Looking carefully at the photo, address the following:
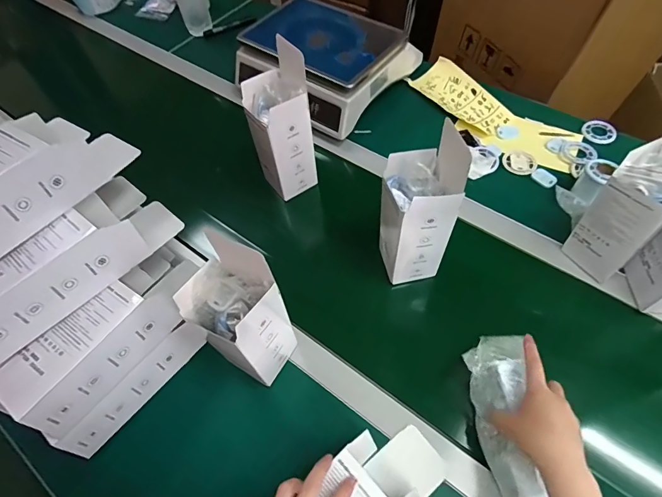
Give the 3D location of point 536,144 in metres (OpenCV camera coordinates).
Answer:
(0.373, -0.189, 0.732)

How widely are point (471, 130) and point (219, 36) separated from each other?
2.197 ft

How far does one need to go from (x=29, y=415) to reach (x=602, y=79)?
1294mm

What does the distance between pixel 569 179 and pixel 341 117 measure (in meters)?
0.402

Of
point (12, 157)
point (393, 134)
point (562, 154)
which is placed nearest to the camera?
point (12, 157)

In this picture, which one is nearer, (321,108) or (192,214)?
(321,108)

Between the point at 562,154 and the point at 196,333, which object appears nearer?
the point at 196,333

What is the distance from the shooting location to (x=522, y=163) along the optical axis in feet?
2.312

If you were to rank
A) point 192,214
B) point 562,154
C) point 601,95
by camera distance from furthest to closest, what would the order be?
point 192,214 → point 601,95 → point 562,154

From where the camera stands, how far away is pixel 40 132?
1.514ft

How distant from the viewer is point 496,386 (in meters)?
0.469

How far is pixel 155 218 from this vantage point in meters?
0.520

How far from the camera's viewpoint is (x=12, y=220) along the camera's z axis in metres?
0.410

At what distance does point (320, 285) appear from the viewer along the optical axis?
93.9 centimetres

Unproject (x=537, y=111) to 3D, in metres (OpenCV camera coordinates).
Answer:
(0.403, -0.268, 0.785)

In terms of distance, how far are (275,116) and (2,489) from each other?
5.894 feet

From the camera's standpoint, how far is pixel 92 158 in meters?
0.453

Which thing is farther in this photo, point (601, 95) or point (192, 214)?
point (192, 214)

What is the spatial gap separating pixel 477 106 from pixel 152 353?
2.353 ft

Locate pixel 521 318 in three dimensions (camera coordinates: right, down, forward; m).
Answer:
(0.374, 0.138, 0.791)

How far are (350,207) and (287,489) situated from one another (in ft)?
1.874

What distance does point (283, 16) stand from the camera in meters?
0.801

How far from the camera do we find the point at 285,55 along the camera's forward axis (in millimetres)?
558
